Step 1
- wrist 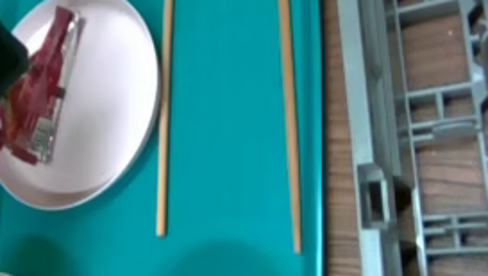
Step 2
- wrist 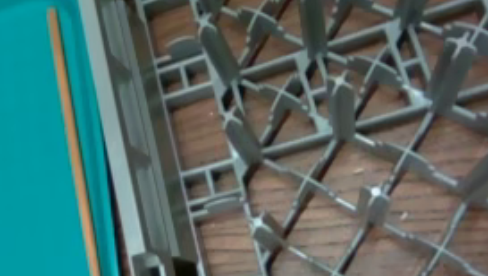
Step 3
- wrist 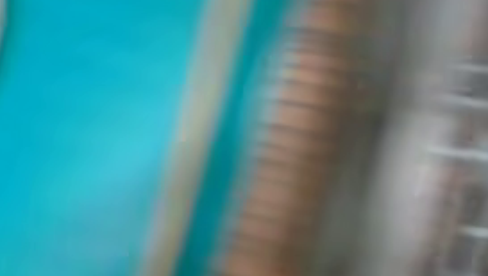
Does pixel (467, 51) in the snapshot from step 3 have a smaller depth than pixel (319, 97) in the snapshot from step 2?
yes
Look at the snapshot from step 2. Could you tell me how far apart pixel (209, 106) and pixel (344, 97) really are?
roughly 11.2 centimeters
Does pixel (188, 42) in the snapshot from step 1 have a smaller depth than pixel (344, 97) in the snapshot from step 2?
no
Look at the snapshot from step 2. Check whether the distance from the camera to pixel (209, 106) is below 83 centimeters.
yes
